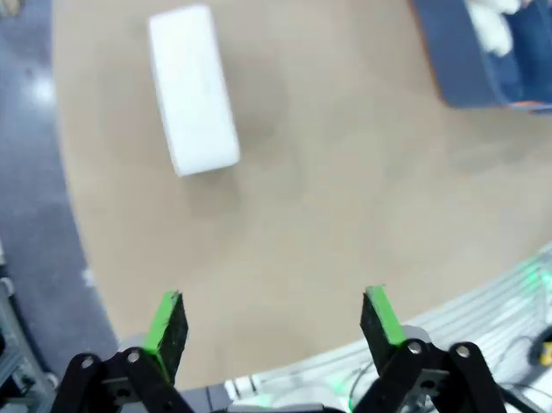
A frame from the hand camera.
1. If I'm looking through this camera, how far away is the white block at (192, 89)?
21.5 centimeters
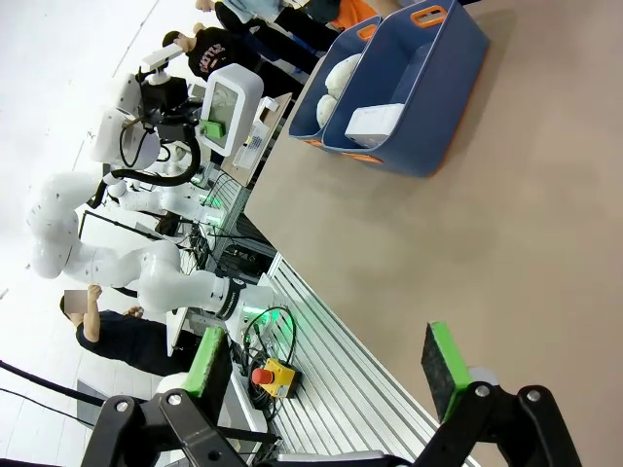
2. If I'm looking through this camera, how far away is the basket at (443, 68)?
39.0 centimeters
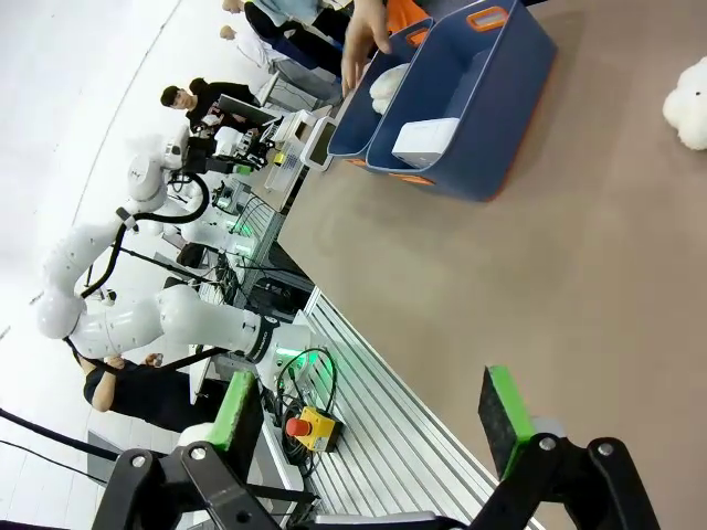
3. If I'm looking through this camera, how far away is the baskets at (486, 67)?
37.6 centimeters
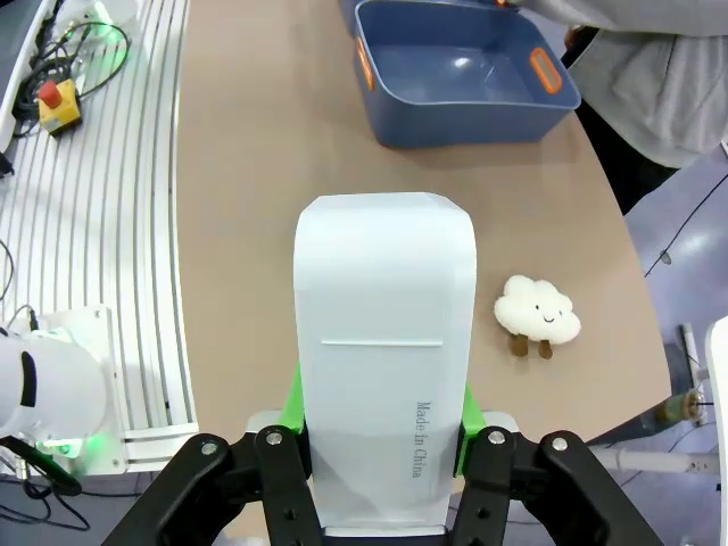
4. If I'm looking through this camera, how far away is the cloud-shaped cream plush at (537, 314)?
40.7 centimeters
